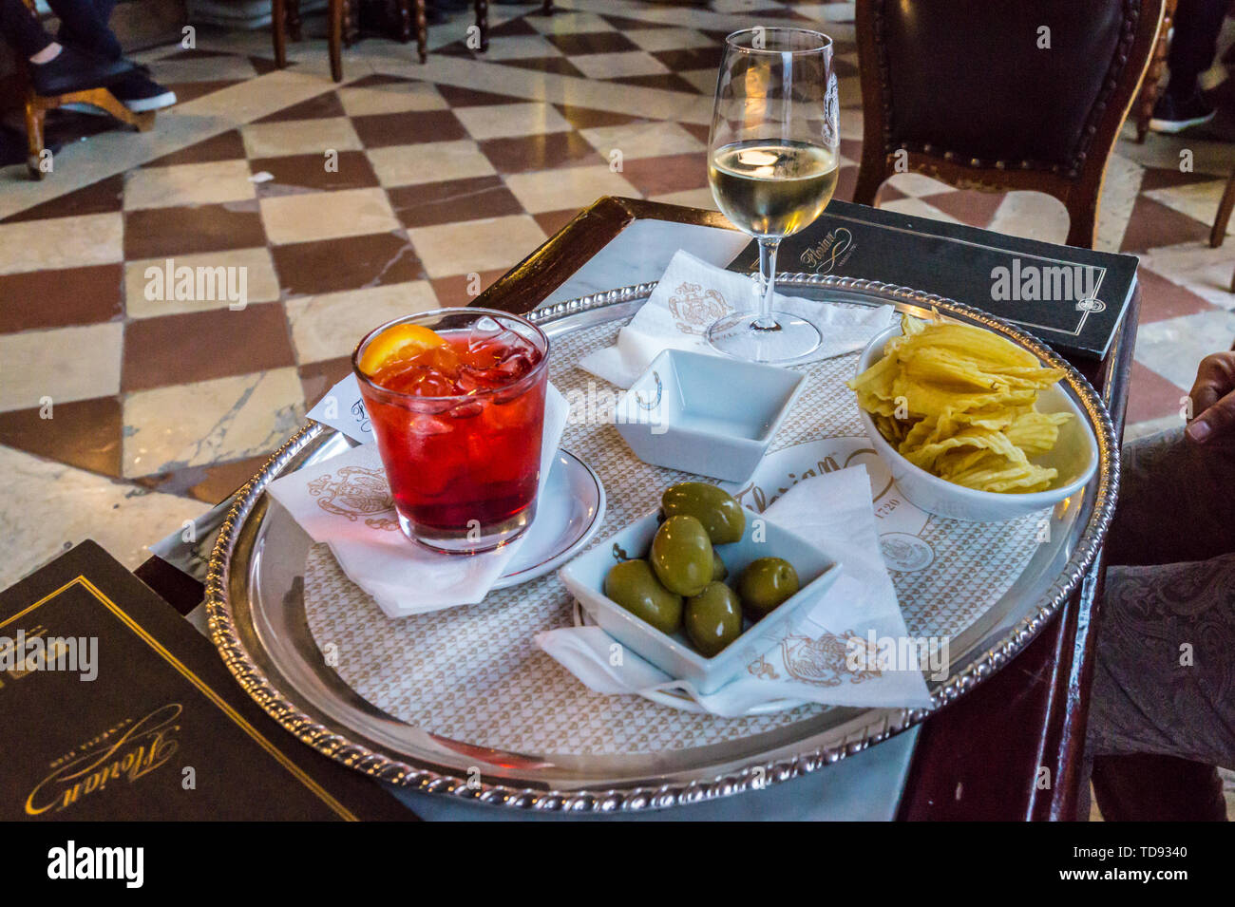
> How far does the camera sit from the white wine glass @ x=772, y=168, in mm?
About 808 millimetres
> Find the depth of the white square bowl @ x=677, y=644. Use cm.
About 54.2 centimetres
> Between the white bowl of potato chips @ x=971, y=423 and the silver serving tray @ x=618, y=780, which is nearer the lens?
The silver serving tray
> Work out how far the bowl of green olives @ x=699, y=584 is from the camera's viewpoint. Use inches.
About 22.5 inches
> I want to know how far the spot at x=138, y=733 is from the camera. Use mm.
About 553 millimetres
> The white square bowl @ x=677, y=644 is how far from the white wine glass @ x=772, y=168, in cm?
About 38.0 centimetres
